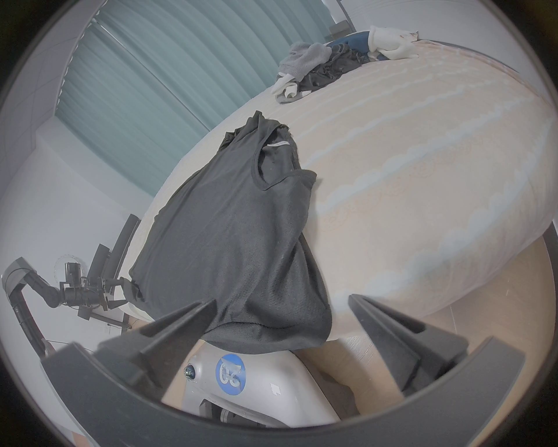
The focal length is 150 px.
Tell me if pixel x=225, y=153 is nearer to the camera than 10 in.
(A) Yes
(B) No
B

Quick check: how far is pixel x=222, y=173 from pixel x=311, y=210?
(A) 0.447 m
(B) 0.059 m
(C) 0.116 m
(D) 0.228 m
D

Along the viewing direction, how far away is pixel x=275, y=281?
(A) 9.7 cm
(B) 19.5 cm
A

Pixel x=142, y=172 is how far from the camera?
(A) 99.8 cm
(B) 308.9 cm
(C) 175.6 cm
C

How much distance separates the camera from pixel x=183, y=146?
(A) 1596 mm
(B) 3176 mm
A

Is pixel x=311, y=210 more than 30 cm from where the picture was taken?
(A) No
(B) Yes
A

